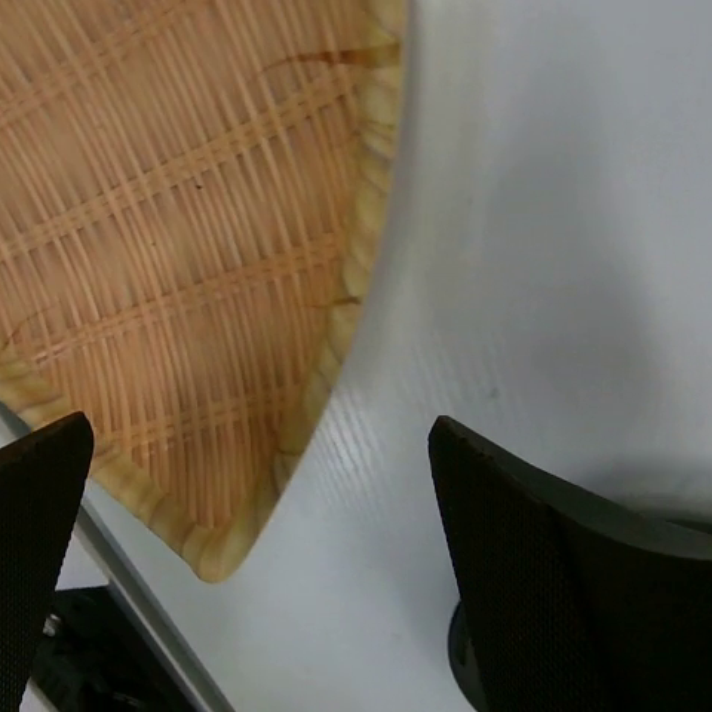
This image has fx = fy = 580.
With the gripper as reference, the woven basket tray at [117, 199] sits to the left.
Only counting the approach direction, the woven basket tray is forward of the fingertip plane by 83 millimetres.
